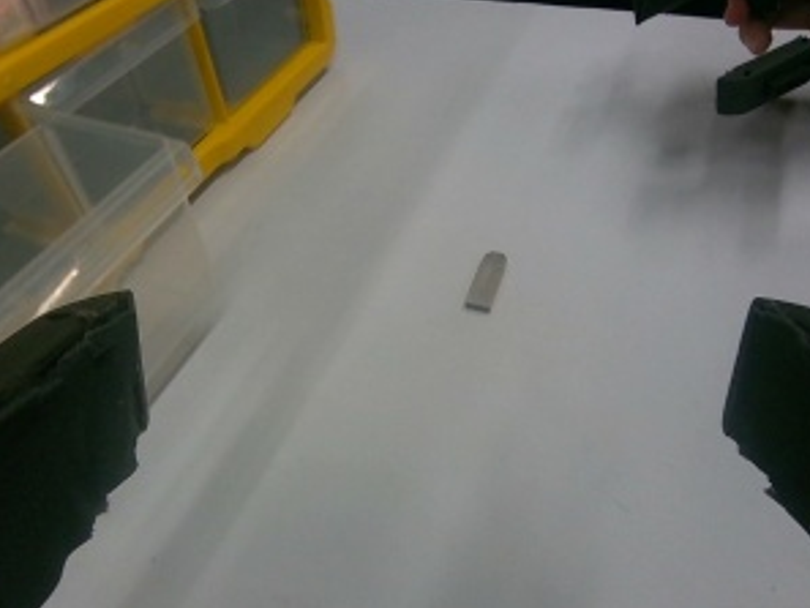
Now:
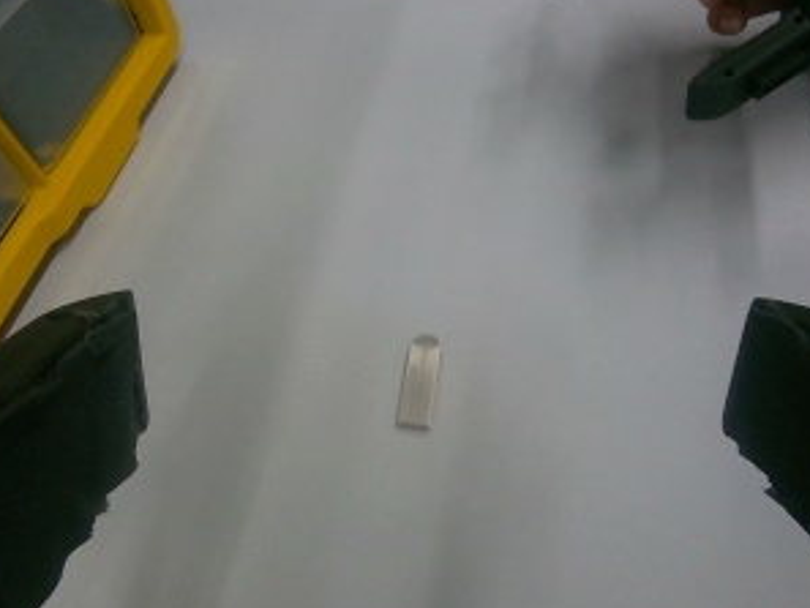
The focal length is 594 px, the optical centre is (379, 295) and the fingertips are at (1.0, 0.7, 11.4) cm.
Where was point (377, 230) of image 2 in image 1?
[468, 185]
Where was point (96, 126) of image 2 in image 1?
[267, 93]
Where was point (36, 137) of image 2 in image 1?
[230, 86]
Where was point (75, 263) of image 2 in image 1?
[230, 185]
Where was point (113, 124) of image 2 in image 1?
[276, 96]
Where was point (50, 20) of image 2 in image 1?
[244, 21]
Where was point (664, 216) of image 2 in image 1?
[700, 204]
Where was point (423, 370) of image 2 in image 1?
[491, 274]
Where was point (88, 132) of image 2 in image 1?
[260, 95]
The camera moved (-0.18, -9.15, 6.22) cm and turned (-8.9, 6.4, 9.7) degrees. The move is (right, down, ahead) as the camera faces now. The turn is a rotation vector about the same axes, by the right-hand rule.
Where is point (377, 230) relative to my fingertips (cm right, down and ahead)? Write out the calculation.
Match in image 1: (468, 185)
Lens distortion: small
Without the rotation = (468, 185) rotated by (8.9, -6.4, -9.7) degrees = (375, 79)
Parallax in y = 79 - 230 = -151 px
Pixels from centre = 79 - 295 = -216 px
Depth = (focal length * move down - pixels from centre * move ahead) / parallax = (594 * (-9.15) - (-216) * 6.22) / (-151) = (-5435.1 - (-1343.52)) / (-151) = -4091.58 / (-151) = 27.1 cm
Right of the camera = (x - centre x) * depth / focal length = (377 - 379) * 27.1 / 594 = -0.1 cm
Down from the camera = (y - centre y) * depth / focal length = (230 - 295) * 27.1 / 594 = -3.0 cm
From the fingertips = (right, down, depth) - fingertips = (-0.1, -3.0, 27.1) - (1.0, 0.7, 11.4) = (-1.1, -3.7, 15.7) cm
Between the fingers? no
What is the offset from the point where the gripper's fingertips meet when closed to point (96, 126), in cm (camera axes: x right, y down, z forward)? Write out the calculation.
Match in image 1: (267, 93)
Lens distortion: small
Without the rotation = (267, 93) rotated by (8.9, -6.4, -9.7) degrees = (142, 6)
Parallax in y = 6 - 126 = -120 px
Pixels from centre = 6 - 295 = -289 px
Depth = (focal length * move down - pixels from centre * move ahead) / parallax = (594 * (-9.15) - (-289) * 6.22) / (-120) = (-5435.1 - (-1797.58)) / (-120) = -3637.52 / (-120) = 30.3 cm
Right of the camera = (x - centre x) * depth / focal length = (96 - 379) * 30.3 / 594 = -14.4 cm
Down from the camera = (y - centre y) * depth / focal length = (126 - 295) * 30.3 / 594 = -8.6 cm
From the fingertips = (right, down, depth) - fingertips = (-14.4, -8.6, 30.3) - (1.0, 0.7, 11.4) = (-15.4, -9.3, 18.9) cm
Between the fingers? no
